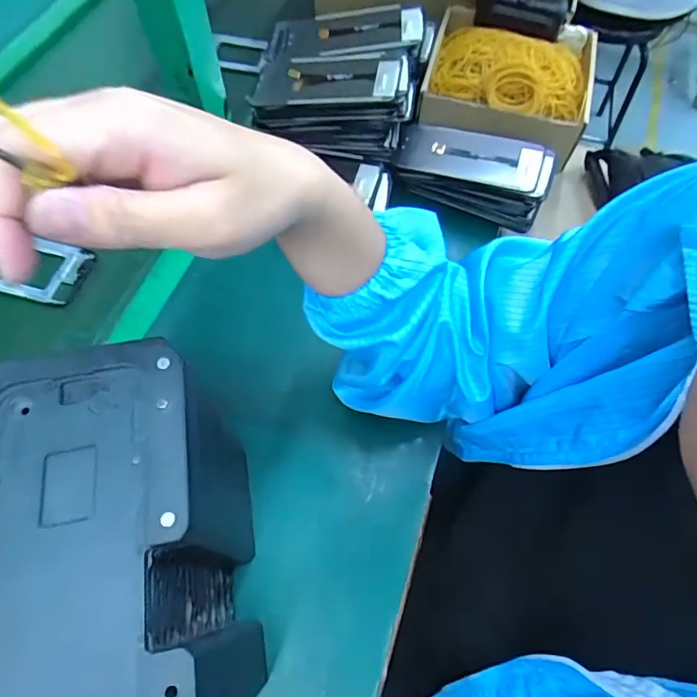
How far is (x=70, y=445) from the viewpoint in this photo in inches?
9.21

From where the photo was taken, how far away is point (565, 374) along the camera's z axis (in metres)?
0.307

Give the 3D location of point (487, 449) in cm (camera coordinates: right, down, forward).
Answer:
(11.0, 8.1, 37.9)

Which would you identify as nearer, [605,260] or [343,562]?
[605,260]

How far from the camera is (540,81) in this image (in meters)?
0.547

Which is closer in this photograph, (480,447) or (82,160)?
(82,160)

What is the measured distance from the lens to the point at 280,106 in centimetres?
50.3

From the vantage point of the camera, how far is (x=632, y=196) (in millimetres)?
302

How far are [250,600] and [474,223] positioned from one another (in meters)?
0.455

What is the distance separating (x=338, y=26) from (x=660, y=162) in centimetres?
42.9

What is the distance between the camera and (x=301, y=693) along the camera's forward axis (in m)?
0.355

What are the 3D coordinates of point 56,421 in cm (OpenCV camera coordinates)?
(-14.6, 3.7, 23.8)

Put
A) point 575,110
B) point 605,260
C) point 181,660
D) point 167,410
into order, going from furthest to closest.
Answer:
point 575,110 > point 605,260 > point 167,410 > point 181,660

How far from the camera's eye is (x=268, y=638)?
0.370m

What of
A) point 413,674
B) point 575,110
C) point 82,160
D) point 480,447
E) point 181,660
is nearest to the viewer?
point 82,160

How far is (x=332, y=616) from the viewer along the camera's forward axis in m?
0.382

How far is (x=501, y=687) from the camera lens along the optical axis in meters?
0.323

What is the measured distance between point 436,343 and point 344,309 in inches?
3.13

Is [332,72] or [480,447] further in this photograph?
[332,72]

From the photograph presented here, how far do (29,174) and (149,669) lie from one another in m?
0.191

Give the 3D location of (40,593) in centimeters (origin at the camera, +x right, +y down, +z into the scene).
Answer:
(-13.2, 10.5, 20.5)

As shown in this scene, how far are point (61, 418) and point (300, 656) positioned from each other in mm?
260

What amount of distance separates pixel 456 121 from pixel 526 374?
35.7 centimetres
